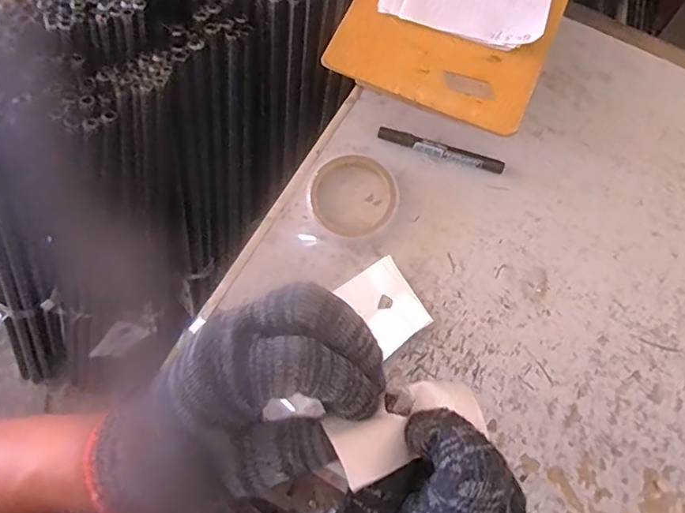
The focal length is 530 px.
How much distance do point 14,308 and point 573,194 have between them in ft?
3.097

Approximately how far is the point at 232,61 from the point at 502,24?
1.379ft

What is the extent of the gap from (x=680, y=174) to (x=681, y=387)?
0.220 metres

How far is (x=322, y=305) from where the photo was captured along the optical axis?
240mm

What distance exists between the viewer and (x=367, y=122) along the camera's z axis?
578 millimetres

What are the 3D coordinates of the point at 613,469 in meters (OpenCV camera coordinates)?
(0.245, 0.190, 0.495)

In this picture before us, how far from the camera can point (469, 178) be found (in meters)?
0.561

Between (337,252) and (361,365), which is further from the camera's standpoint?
(337,252)

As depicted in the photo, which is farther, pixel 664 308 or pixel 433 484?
pixel 664 308

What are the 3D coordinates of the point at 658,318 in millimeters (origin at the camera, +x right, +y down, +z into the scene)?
(314, 59, 526)

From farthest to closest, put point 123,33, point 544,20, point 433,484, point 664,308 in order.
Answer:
1. point 123,33
2. point 664,308
3. point 544,20
4. point 433,484

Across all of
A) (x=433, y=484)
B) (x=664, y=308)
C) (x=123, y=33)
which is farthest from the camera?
(x=123, y=33)

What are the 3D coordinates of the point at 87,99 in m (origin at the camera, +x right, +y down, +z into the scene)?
(-0.329, -0.204, 0.670)

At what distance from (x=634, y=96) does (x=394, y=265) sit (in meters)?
0.345

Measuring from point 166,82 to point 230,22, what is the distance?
0.431ft

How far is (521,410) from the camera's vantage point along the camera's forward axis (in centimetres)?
50.9

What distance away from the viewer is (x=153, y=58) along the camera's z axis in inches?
26.54

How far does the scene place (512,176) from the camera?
1.844ft

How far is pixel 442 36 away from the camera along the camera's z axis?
0.481 m

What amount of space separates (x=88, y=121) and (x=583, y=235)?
1.999 ft

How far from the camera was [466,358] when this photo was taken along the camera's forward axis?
0.522m

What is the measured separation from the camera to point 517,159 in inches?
22.24
